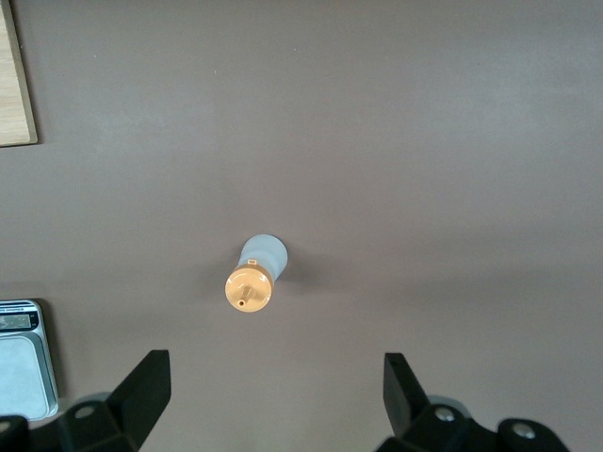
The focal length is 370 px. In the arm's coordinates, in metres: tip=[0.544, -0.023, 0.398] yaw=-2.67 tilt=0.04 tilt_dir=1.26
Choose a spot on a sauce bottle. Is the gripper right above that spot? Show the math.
Sauce bottle: pixel (254, 276)
Spot straight below the gripper: (300, 229)
Error right in the image ~ -0.048 m
Error up in the image ~ -0.030 m
Image right, in the arm's axes = (cos(yaw), sin(yaw)) = (cos(-2.67), sin(-2.67)) = (-0.891, -0.454)
Image up, in the arm's axes = (-sin(yaw), cos(yaw)) = (0.454, -0.891)
Move = error right * image right + error up * image up = -0.048 * (-0.891, -0.454) + (-0.030) * (0.454, -0.891) = (0.029, 0.049) m
Target = tip + move = (0.544, -0.023) + (0.029, 0.049) = (0.573, 0.026) m
Length of the move = sqrt(0.029**2 + 0.049**2) = 0.057 m
Lined up (within 0.02 m)? 0.057 >= 0.02, so no
